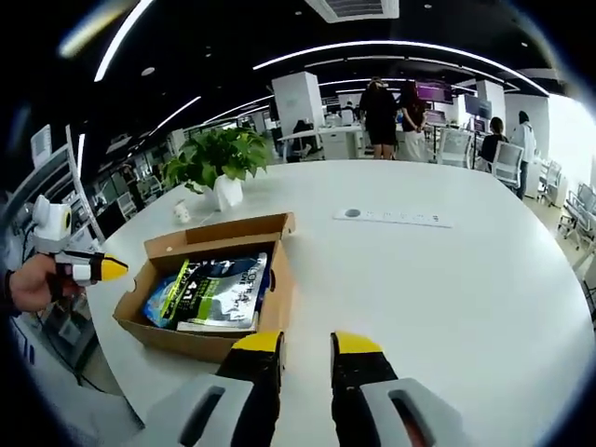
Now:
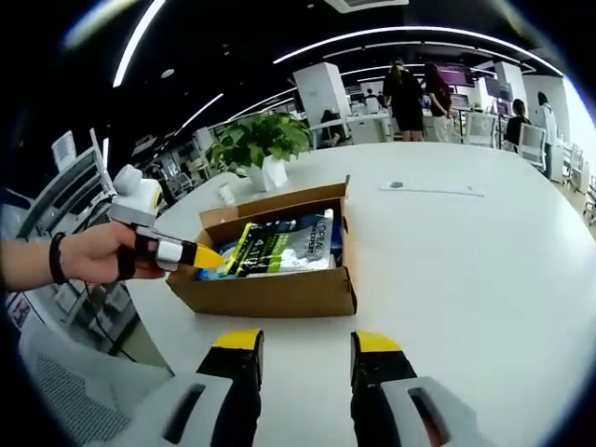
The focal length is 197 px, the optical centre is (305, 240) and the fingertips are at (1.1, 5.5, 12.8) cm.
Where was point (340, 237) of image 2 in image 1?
[264, 292]
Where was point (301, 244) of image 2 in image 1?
[230, 293]
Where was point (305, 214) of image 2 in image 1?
[240, 257]
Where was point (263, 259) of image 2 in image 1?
[193, 306]
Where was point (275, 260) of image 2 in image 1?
[203, 309]
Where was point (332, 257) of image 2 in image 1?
[256, 314]
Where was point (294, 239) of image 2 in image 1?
[224, 286]
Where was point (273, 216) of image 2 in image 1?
[209, 255]
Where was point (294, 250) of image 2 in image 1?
[221, 301]
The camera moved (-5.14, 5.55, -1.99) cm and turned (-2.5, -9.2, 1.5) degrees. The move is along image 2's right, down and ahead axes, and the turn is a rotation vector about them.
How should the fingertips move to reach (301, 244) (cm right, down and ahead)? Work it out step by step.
Match in image 1: (230, 293)
Lens distortion: too large to triangulate
Depth by eye ≈ 26.5 cm
Right of the camera = (x - centre x) × depth / focal length = (301 - 305) × 26.5 / 197 = -0.5 cm
Down from the camera = (y - centre y) × depth / focal length = (244 - 240) × 26.5 / 197 = 0.5 cm
From the fingertips = (right, down, depth) - fingertips = (-0.5, 0.5, 26.5) - (1.1, 5.5, 12.8) = (-1.6, -5.0, 13.7) cm
Between the fingers? no
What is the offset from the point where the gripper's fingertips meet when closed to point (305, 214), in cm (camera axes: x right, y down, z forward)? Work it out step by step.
Match in image 1: (240, 257)
Lens distortion: small
With the camera's turn undone = (240, 257) rotated by (2.5, 9.2, -1.5) degrees = (274, 249)
Shift in y = 249 - 214 = 35 px
Pixels from centre = 249 - 240 = 9 px
Depth = (focal length × move down - pixels from centre × move ahead) / shift = (197 × 5.55 - 9 × (-1.99)) / 35 = (1093.35 - (-17.91)) / 35 = 1111.26 / 35 = 31.8 cm
Right of the camera = (x - centre x) × depth / focal length = (305 - 305) × 31.8 / 197 = 0.0 cm
Down from the camera = (y - centre y) × depth / focal length = (214 - 240) × 31.8 / 197 = -4.2 cm
From the fingertips = (right, down, depth) - fingertips = (0.0, -4.2, 31.8) - (1.1, 5.5, 12.8) = (-1.1, -9.7, 19.0) cm
Between the fingers? no
